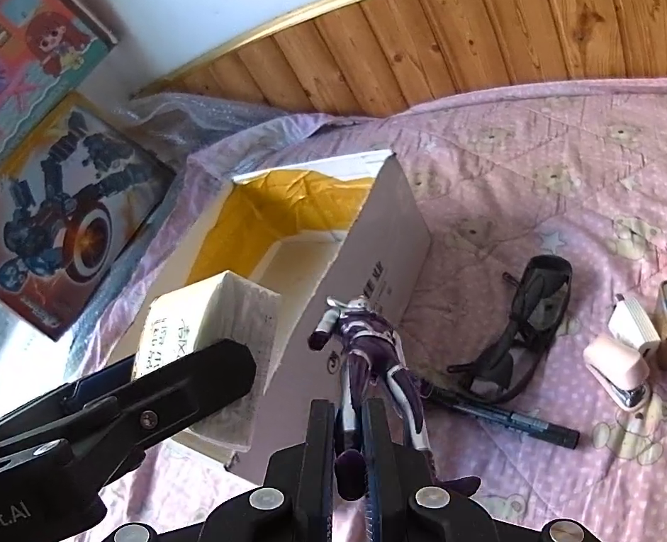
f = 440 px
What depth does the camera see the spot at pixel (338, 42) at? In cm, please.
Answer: The camera is 65.5cm from the spot at pixel (338, 42).
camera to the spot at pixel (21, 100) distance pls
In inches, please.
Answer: It's roughly 27.6in from the lens.
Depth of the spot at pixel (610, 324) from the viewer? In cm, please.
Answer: Close to 29.4cm.
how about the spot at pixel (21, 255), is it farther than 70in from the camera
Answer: no
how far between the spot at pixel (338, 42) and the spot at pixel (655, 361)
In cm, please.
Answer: Somewhere around 63.9cm.
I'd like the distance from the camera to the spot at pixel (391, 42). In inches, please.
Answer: 24.3in.
